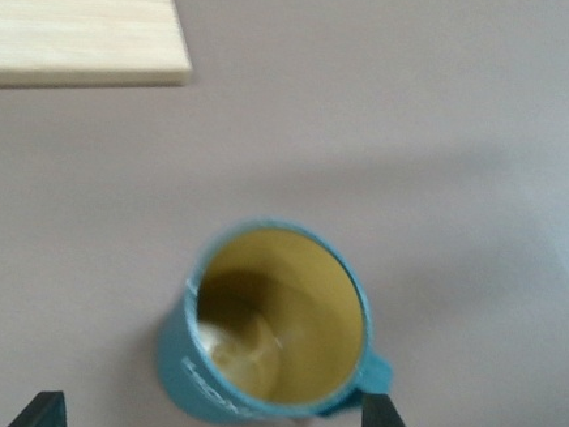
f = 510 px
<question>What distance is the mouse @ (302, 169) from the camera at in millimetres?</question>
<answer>not in this picture</answer>
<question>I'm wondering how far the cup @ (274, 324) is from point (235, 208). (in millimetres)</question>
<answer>83 mm</answer>
